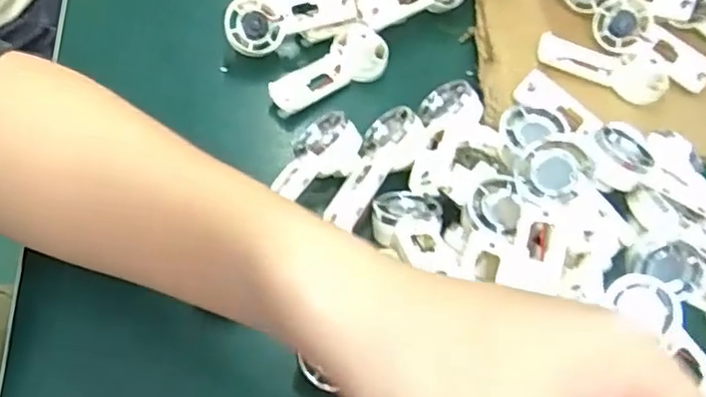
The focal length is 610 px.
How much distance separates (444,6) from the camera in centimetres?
46.5

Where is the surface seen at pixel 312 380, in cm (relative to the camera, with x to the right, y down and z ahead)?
(-2.1, 9.3, 31.3)

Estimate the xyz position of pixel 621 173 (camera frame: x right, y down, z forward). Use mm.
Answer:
(160, -15, 364)

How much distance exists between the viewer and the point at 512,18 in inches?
18.64

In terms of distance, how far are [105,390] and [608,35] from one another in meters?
0.412

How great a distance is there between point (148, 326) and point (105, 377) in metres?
0.031

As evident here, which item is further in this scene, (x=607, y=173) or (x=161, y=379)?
(x=607, y=173)

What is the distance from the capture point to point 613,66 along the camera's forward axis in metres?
0.441

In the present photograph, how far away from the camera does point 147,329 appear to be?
1.034ft

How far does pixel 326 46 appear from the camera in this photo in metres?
0.445

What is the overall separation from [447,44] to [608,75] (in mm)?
119

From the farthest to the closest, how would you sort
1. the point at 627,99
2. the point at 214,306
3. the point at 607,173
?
1. the point at 627,99
2. the point at 607,173
3. the point at 214,306

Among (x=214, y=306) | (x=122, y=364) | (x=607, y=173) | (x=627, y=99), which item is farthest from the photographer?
(x=627, y=99)

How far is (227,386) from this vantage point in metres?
0.315

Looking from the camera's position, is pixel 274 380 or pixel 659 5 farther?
pixel 659 5

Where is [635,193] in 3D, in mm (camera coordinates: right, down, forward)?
(173, -3, 375)

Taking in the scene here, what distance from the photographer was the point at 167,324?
317 millimetres

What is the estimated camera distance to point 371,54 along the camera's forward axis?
43.2 cm

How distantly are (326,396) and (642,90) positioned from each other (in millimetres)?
307

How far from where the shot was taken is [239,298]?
21.7 centimetres

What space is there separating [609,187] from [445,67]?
14.8 centimetres

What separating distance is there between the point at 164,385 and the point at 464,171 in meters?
0.204

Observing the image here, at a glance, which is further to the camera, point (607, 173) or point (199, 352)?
point (607, 173)
